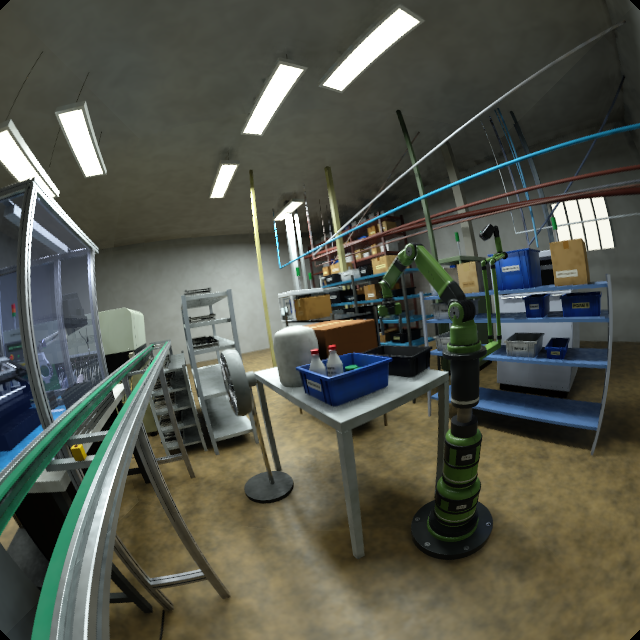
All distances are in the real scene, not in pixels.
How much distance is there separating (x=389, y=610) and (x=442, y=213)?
3.452 m

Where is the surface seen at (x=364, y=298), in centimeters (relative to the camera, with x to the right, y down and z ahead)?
(56.4, -27.3, 336.7)

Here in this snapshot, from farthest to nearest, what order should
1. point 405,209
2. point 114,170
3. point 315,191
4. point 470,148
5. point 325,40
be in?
point 405,209, point 315,191, point 470,148, point 114,170, point 325,40

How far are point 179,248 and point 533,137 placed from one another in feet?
28.655

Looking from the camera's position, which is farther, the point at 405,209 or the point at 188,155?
the point at 405,209

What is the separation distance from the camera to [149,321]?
636.5cm

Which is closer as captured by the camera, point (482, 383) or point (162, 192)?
point (482, 383)

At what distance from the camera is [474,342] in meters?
0.825

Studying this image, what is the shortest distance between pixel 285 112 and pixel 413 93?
1609 millimetres

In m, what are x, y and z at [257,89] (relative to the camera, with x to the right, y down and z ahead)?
(-0.677, -2.499, 2.100)

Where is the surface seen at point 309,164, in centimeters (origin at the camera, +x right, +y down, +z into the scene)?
(-18.3, -270.3, 413.2)

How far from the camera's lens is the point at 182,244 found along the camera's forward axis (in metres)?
6.815

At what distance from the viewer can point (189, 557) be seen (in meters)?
0.880

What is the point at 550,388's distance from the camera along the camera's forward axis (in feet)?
6.088

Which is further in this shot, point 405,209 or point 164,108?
point 405,209

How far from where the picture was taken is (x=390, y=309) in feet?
4.093

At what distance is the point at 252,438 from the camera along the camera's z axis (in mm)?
2324

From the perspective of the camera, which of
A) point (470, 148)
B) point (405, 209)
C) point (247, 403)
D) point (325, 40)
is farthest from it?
point (405, 209)

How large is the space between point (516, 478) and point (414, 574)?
0.876 m

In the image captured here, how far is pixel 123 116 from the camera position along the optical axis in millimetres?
1795

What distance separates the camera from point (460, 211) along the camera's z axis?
358.7 centimetres

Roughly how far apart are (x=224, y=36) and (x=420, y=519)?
3.681 m

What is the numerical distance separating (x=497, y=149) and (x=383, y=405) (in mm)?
5253
